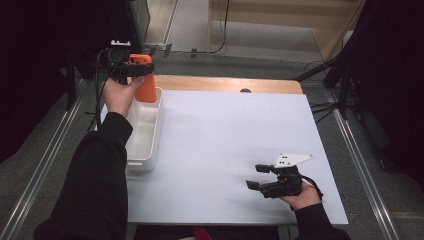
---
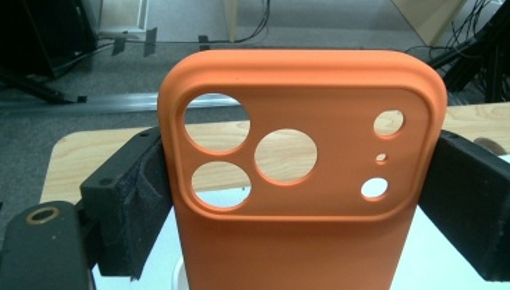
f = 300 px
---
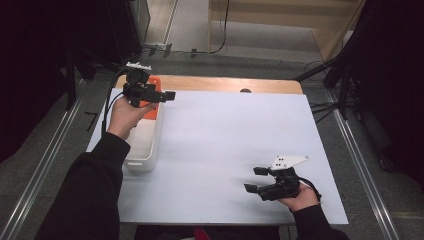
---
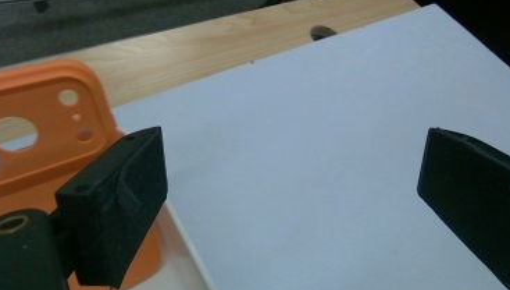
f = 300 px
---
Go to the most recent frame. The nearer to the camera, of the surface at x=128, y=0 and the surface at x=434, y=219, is the surface at x=434, y=219.
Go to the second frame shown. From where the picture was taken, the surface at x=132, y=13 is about 159.1 cm away.
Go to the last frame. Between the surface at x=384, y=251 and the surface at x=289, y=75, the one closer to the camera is the surface at x=384, y=251.
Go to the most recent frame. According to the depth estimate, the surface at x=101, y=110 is 15.1 cm from the camera.
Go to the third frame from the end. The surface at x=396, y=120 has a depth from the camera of 42.2 cm.
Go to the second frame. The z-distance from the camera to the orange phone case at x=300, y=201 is 8.8 cm.
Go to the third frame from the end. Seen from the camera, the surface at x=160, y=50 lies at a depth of 145.6 cm.
